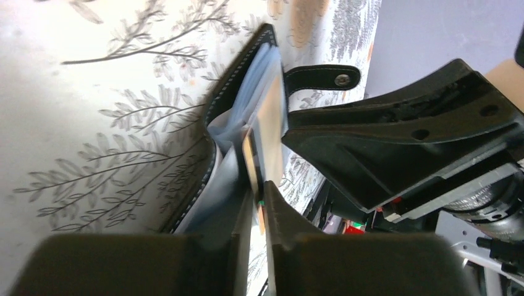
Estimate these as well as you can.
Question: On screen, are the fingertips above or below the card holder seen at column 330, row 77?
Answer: In the image, the fingertips are below the card holder seen at column 330, row 77.

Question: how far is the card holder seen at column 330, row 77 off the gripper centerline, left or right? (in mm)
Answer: Just about 45 mm right.

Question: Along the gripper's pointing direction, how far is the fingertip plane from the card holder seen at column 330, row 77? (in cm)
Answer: Close to 6.6 cm.

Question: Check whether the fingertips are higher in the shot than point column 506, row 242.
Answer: Yes.

